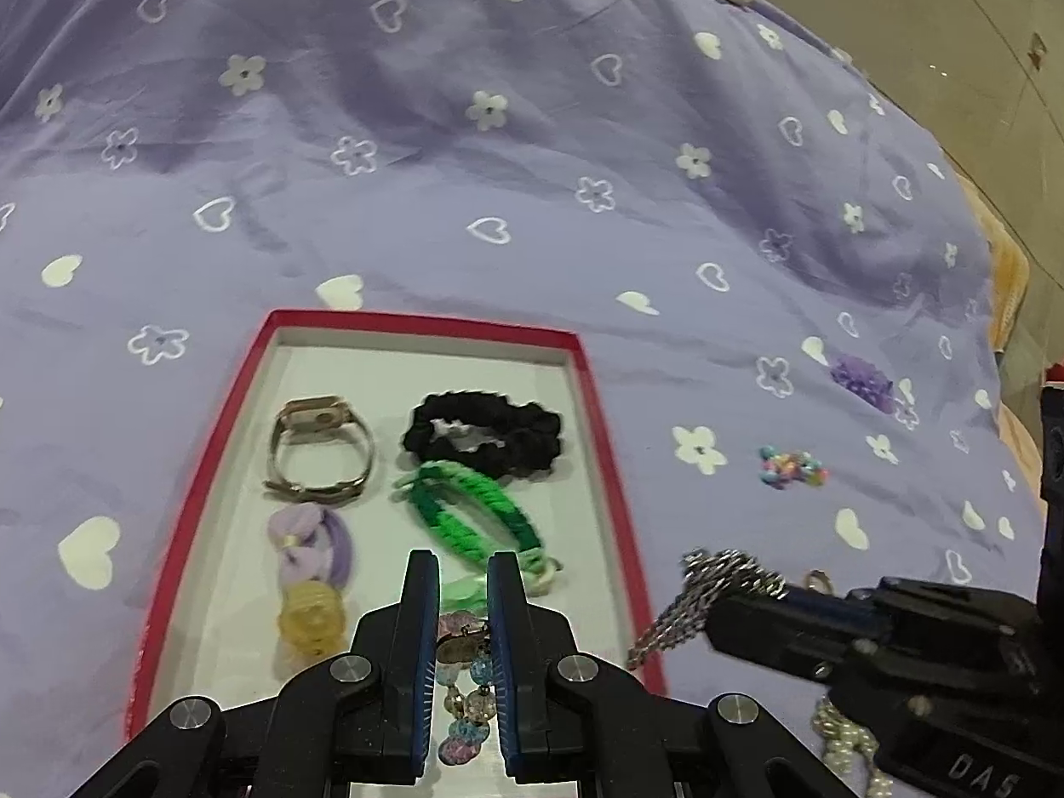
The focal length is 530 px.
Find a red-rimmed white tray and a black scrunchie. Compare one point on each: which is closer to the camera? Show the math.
Red-rimmed white tray: pixel (212, 641), depth ≈ 20.2 cm
Black scrunchie: pixel (524, 448), depth ≈ 28.3 cm
Comparison: 20.2 < 28.3
Closer to the camera: red-rimmed white tray
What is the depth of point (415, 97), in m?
0.420
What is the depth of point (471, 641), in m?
0.117
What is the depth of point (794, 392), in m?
0.405
